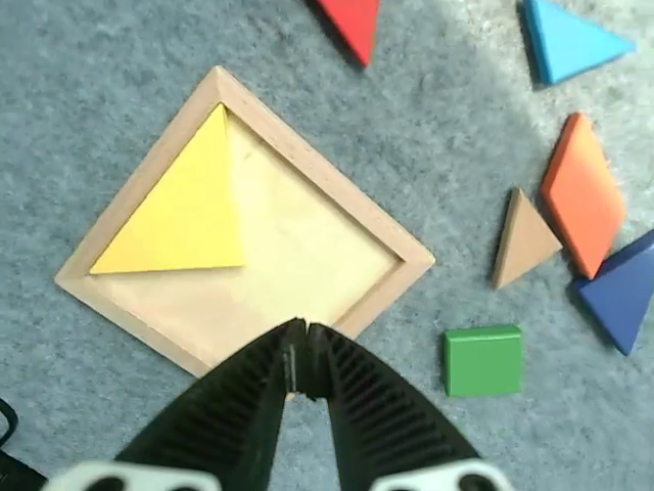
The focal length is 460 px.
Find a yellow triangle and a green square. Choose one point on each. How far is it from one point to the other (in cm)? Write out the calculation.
Yellow triangle: pixel (182, 227), depth ≈ 19.7 cm
Green square: pixel (482, 355), depth ≈ 22.0 cm
Gap in the image plane ≈ 14.8 cm
Depth gap = 22.0 - 19.7 = 2.3 cm
Total distance = √(gap in the image plane² + depth gap²) = √(14.8² + 2.3²) = 15.0 cm
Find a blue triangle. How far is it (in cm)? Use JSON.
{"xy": [570, 45], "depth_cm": 17.2}
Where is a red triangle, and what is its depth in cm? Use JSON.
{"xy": [353, 15], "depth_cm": 16.9}
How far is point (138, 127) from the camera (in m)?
0.19
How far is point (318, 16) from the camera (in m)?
0.18
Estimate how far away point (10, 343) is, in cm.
22.8
